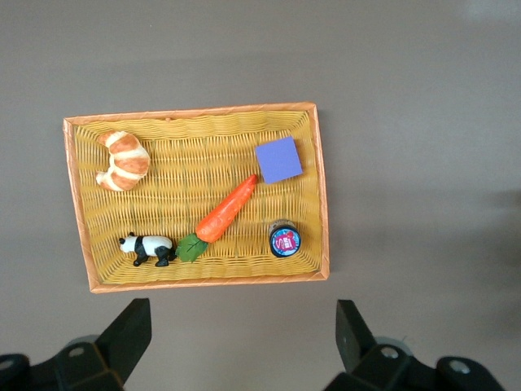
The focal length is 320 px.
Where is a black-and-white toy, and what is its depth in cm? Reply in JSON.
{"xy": [147, 246], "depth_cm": 53.4}
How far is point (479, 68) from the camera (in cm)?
53.8
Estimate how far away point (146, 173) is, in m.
0.550
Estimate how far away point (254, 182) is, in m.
0.531
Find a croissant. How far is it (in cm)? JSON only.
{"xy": [129, 156], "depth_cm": 50.1}
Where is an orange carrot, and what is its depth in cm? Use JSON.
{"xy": [214, 224], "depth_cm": 52.3}
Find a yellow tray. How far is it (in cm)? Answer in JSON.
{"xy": [201, 148], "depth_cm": 54.8}
